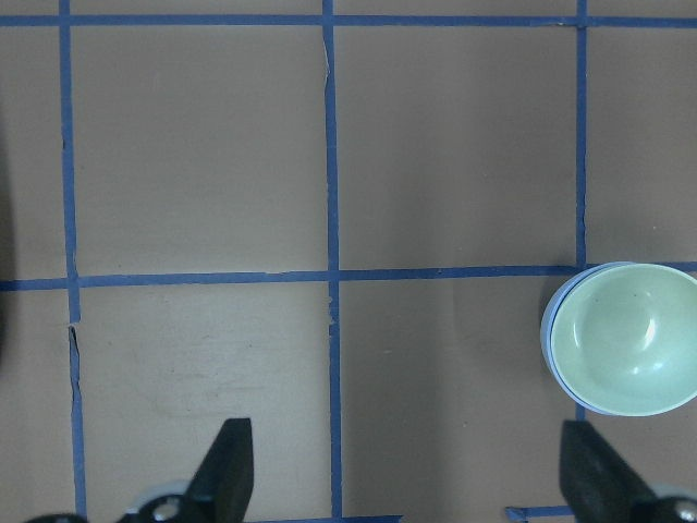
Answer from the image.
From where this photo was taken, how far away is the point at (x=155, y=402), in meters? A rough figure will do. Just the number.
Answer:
0.48
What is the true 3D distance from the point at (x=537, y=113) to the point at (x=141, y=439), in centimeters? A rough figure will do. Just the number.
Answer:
49
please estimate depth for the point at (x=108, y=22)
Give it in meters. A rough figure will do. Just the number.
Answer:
0.46
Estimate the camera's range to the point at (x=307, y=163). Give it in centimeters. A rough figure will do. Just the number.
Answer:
48
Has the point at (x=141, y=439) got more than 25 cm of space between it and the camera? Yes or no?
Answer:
yes
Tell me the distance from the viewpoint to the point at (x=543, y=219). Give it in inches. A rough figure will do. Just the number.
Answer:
19
